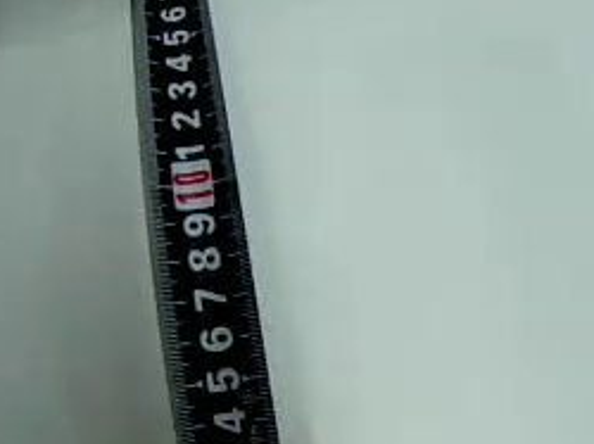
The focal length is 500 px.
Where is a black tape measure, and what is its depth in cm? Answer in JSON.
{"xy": [200, 262], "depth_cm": 11.6}
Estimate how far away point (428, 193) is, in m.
0.138
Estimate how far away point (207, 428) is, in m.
0.109
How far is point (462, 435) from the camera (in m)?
0.127
